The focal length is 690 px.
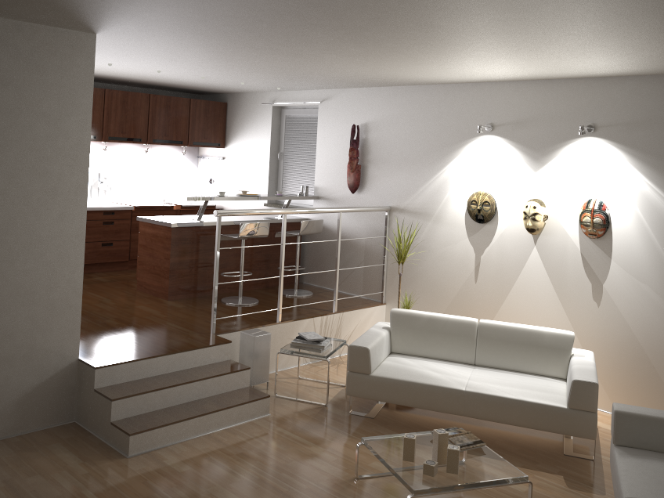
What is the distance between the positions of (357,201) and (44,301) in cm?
386

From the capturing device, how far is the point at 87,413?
499 centimetres

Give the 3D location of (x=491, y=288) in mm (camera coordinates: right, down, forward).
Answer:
(1508, 360, 6681)

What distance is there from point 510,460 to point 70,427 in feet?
10.1

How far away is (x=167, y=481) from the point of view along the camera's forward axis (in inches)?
170

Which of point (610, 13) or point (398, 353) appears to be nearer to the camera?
point (610, 13)

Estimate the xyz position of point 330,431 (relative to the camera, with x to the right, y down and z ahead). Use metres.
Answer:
(-0.02, 1.31, 5.24)

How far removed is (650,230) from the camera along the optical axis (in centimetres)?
564

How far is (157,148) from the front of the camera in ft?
30.6

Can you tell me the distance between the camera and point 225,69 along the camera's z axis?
21.3 feet

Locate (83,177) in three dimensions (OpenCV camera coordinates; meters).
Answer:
(-1.79, -0.51, 4.85)

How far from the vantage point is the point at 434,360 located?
5.77m

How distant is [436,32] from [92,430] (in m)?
3.56

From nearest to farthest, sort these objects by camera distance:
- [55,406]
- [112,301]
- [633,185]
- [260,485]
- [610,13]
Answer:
[610,13] → [260,485] → [55,406] → [633,185] → [112,301]

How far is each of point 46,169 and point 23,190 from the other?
0.69 ft

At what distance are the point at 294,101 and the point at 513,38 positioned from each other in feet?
14.8

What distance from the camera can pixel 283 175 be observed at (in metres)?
8.79

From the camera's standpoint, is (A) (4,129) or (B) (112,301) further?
(B) (112,301)

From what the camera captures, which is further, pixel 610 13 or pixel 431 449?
pixel 431 449

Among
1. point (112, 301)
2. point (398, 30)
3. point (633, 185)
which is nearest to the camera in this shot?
point (398, 30)

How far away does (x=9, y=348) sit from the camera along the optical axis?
4675mm

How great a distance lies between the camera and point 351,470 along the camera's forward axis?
4.65 metres

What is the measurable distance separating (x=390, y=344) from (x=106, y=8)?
11.6ft
